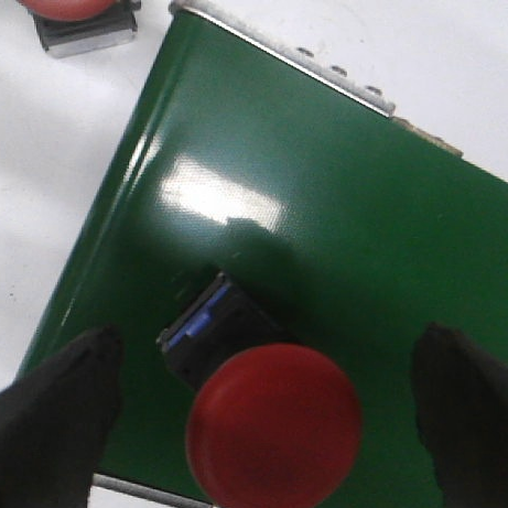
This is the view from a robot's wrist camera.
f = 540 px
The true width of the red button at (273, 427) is 40mm.
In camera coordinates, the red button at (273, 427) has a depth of 122mm.
